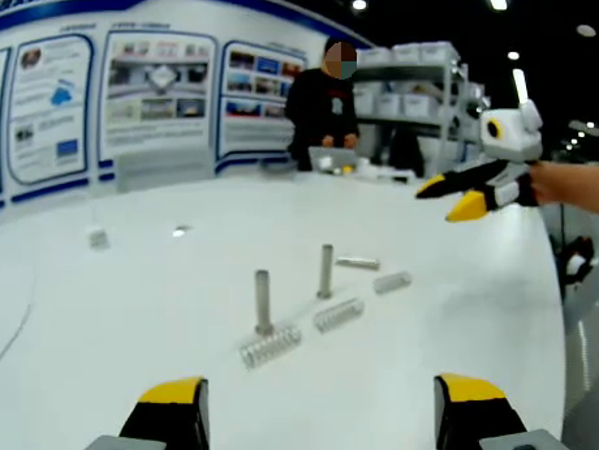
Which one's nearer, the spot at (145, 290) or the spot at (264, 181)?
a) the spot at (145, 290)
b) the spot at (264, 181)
a)
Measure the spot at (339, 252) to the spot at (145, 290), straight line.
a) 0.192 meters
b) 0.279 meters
b)
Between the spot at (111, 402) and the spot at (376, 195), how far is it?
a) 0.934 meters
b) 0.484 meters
a)
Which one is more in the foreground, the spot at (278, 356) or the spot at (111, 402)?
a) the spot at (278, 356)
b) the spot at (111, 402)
b)
